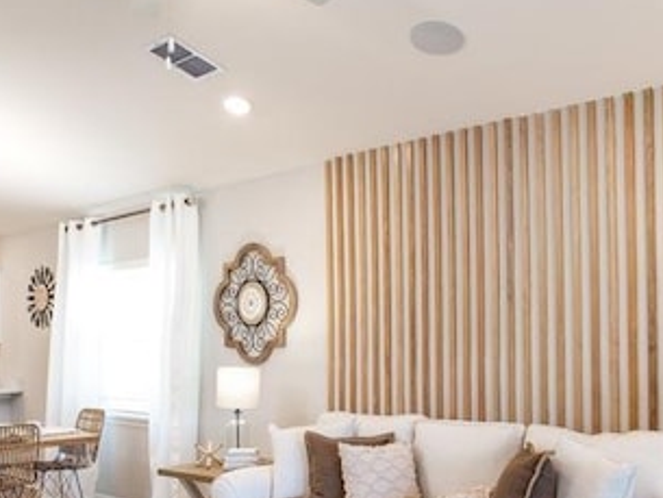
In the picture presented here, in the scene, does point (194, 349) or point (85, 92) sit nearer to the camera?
point (85, 92)

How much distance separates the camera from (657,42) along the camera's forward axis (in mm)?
3203

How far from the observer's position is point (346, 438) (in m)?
3.96

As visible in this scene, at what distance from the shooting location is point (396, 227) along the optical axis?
4.50m

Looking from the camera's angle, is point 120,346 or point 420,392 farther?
point 120,346

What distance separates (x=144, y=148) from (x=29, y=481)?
2.38m

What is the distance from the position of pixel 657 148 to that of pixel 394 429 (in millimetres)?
1891

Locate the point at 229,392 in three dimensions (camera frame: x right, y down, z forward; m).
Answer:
(-0.65, 0.92, 4.68)

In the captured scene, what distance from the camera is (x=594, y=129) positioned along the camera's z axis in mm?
3687

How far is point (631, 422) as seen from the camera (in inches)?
133

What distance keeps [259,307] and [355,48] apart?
2.20 m

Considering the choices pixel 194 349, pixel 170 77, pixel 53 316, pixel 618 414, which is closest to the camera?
pixel 618 414

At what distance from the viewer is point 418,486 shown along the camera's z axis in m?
3.65

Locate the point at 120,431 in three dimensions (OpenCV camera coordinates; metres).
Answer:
(-1.80, 1.57, 6.30)

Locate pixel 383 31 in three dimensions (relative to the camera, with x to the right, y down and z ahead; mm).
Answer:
(234, -933, 3444)

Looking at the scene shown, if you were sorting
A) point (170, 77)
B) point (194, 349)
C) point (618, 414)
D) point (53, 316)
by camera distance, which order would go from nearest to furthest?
point (618, 414)
point (170, 77)
point (194, 349)
point (53, 316)

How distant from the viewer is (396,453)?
3.68 m

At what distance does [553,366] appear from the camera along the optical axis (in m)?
3.69

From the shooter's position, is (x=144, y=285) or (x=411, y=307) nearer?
(x=411, y=307)

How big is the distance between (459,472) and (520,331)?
2.67ft

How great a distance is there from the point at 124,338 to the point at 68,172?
5.02ft

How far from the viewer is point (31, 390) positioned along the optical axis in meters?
7.34

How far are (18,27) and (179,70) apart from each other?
2.50ft
